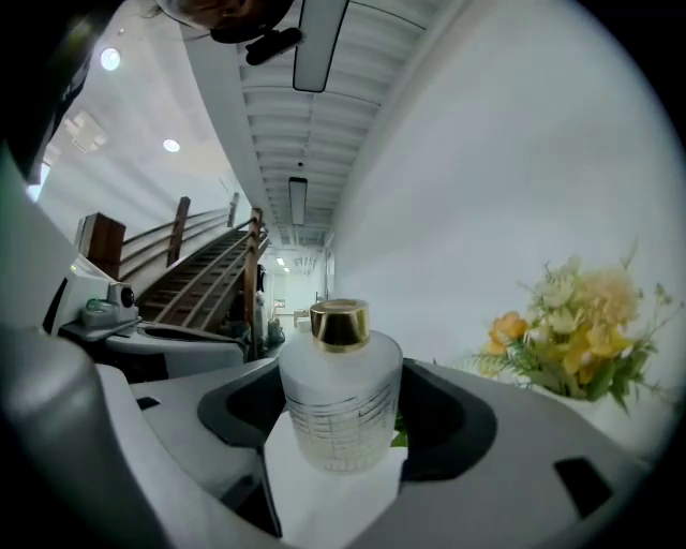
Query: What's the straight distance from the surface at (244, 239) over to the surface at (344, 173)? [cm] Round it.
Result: About 159 cm.
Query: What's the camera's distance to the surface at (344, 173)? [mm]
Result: Roughly 1975 mm from the viewpoint.
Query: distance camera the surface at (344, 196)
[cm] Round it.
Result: 219 cm from the camera.
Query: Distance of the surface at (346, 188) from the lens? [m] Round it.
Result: Estimated at 2.09 m.
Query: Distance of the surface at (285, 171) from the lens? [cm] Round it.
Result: The surface at (285, 171) sits about 185 cm away.
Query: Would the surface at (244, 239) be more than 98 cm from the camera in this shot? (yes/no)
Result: yes
